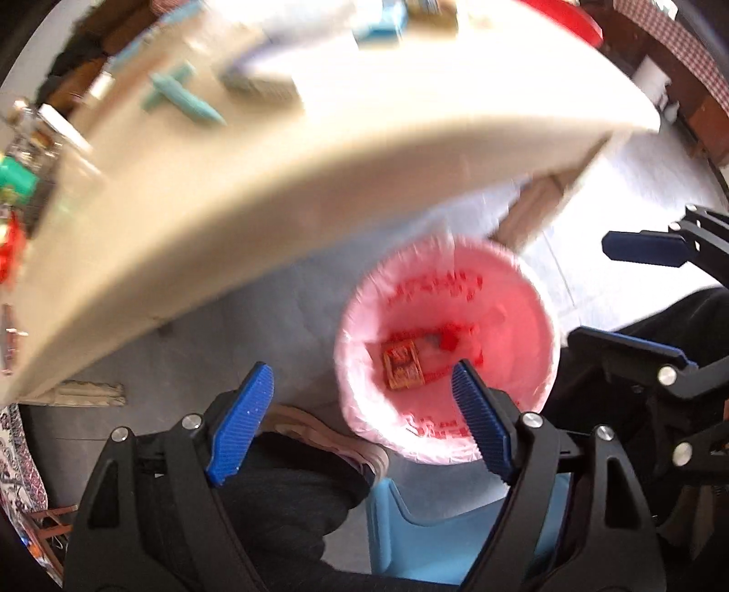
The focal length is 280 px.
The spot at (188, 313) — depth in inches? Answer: about 24.6 inches
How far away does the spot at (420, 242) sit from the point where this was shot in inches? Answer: about 12.3 inches
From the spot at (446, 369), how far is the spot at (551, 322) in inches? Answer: about 10.2 inches
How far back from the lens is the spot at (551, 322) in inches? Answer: about 10.9 inches
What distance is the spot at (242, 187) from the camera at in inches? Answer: about 5.0 inches
